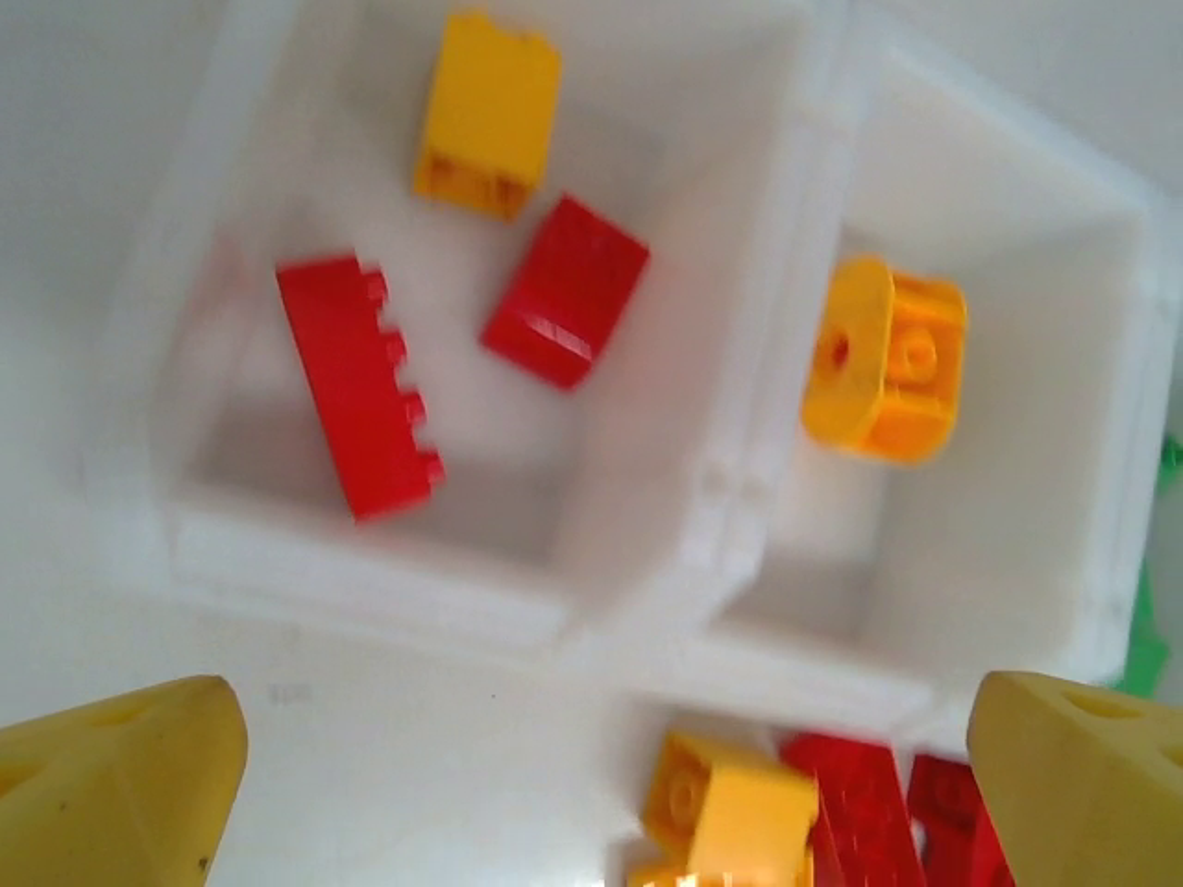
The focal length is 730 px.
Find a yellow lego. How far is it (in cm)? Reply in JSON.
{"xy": [487, 111], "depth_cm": 18.8}
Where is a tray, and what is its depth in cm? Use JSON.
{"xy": [370, 581], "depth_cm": 16.7}
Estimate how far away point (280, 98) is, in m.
0.158
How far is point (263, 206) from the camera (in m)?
0.175
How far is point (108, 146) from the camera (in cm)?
18.5
